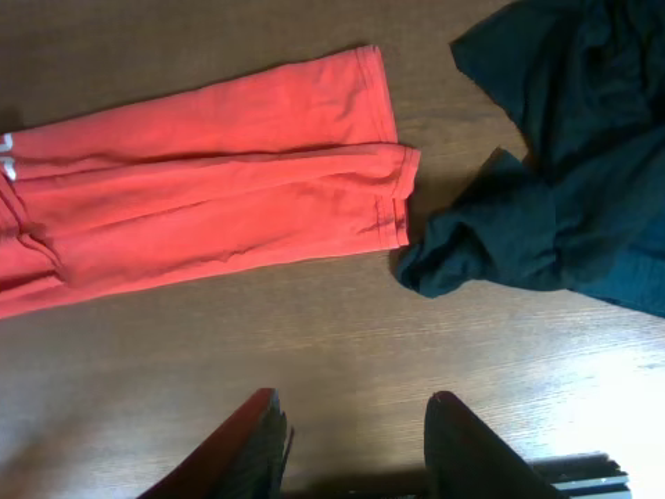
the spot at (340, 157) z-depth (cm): 38.8
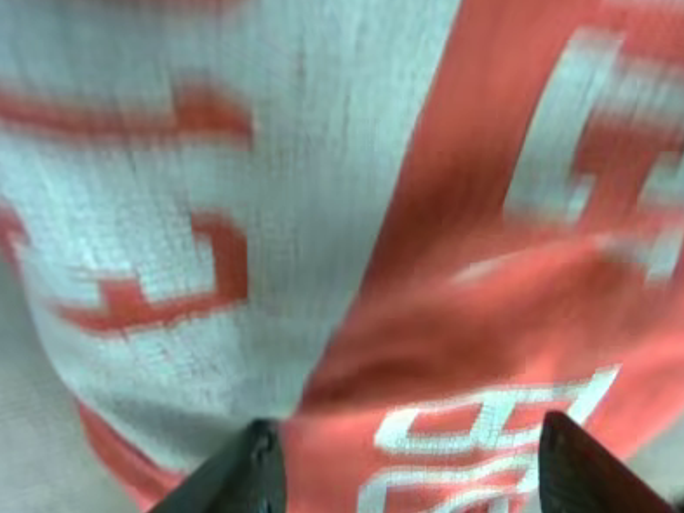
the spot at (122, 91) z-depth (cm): 7.9
